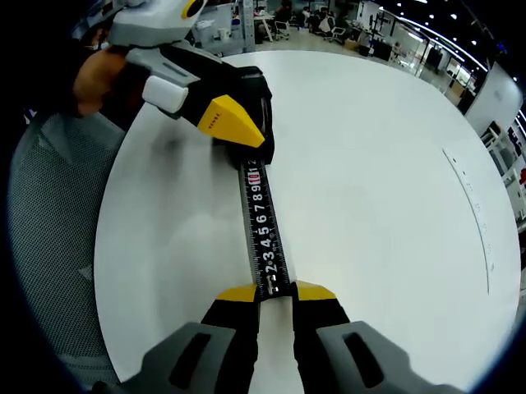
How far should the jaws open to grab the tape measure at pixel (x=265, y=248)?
Something like 2.3 cm.
